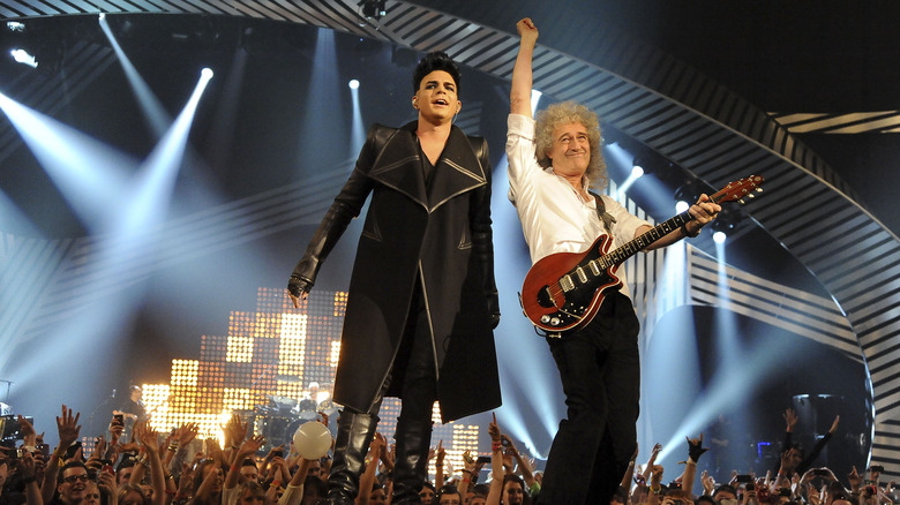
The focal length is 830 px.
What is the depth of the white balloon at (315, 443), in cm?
373.0
